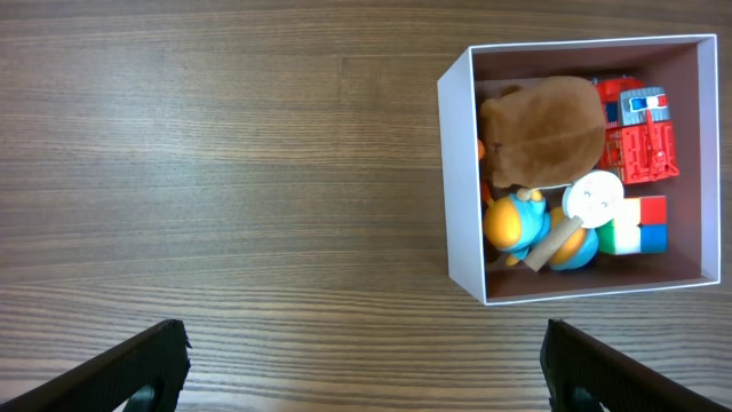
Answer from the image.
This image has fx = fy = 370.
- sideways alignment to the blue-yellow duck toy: 130 millimetres right
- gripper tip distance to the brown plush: 251 millimetres
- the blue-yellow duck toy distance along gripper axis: 206 millimetres
